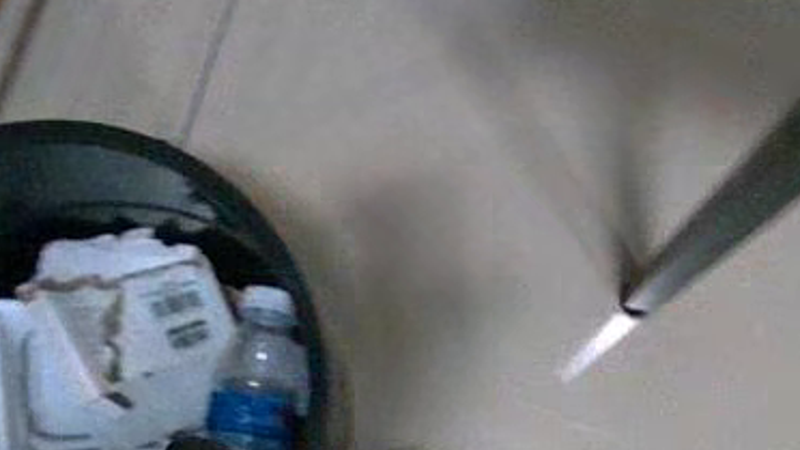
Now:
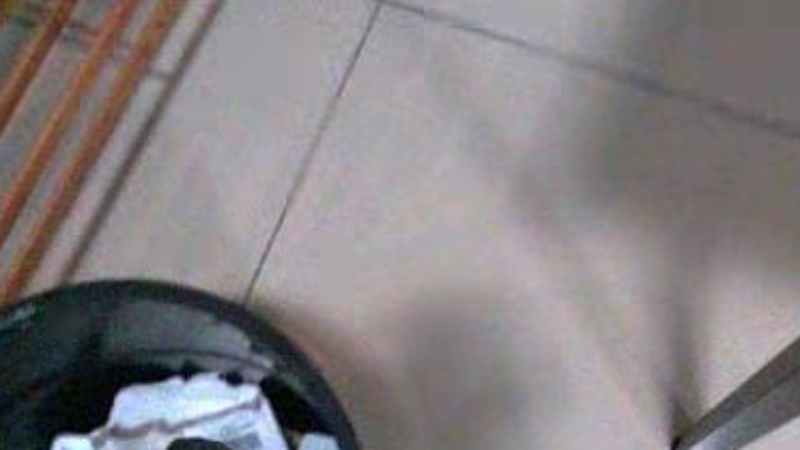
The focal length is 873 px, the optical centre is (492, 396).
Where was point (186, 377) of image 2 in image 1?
[118, 234]
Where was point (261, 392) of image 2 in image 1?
[200, 250]
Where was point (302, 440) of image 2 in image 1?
[245, 294]
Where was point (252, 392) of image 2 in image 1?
[191, 250]
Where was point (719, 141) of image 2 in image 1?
out of view
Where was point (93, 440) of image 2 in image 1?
[25, 296]
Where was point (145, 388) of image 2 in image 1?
[75, 244]
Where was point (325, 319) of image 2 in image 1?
[261, 173]
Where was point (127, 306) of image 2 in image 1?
[52, 153]
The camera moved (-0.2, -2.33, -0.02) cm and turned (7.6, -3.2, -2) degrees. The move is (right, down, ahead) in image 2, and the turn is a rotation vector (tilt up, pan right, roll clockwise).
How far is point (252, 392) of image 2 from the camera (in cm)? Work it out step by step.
Match in image 1: (191, 250)
Lens distortion: small
With the camera's turn undone = (191, 250) rotated by (-7.6, 3.2, 2) degrees = (251, 359)
Disparity in y = 359 - 392 = -33 px
Pixels from centre = 359 - 396 = -37 px
Depth = (focal length * move down - pixels from centre * move ahead) / disparity = (873 * (-2.33) - (-37) * (-0.02)) / (-33) = (-2034.09 - 0.74) / (-33) = -2034.83 / (-33) = 61.7 cm
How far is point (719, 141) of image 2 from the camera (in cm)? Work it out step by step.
Match in image 1: out of view, so can't triangulate
Estimated depth ≈ 64.5 cm
